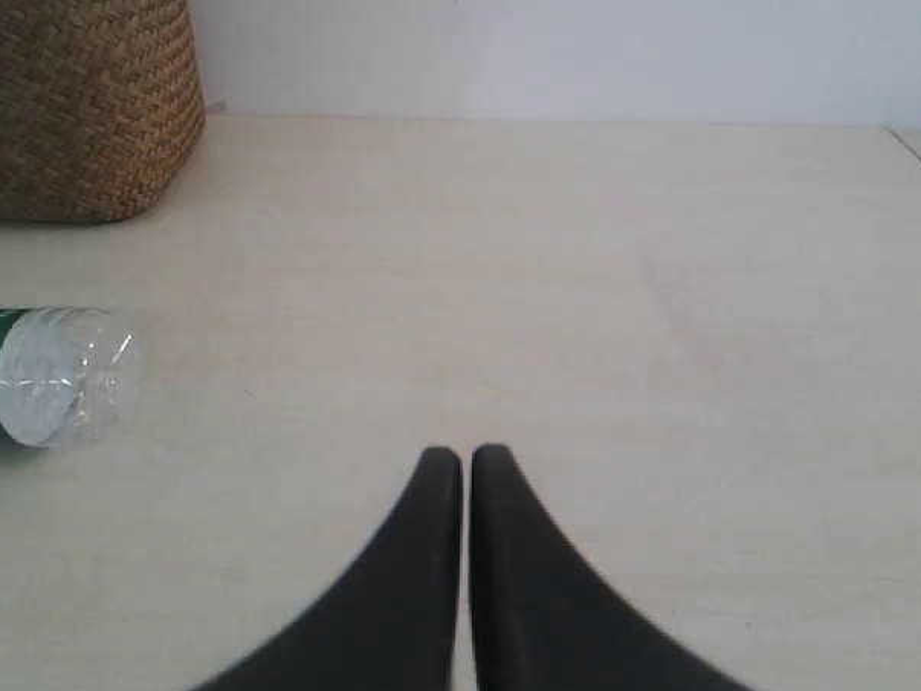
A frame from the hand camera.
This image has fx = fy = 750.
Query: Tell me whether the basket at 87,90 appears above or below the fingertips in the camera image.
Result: above
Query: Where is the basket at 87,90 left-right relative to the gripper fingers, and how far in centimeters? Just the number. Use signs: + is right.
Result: -23
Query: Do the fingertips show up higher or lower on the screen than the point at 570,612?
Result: higher
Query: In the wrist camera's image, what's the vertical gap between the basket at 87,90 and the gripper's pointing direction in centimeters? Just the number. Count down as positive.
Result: -3
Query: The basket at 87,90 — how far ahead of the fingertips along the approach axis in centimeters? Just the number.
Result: 37
